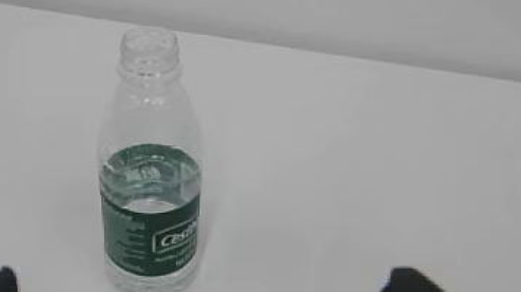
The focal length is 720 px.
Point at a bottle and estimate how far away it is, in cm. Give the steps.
Position in the image: (153, 173)
Edges: (99, 163), (201, 163)
Apparent size = 201 - 99 = 102 px
True size ≈ 5.7 cm
Distance from the camera = focal length * true size / apparent size = 720 * 5.7 / 102 = 40.2 cm
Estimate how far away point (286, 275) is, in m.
0.47
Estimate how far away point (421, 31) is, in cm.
66.2
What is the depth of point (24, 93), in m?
0.61
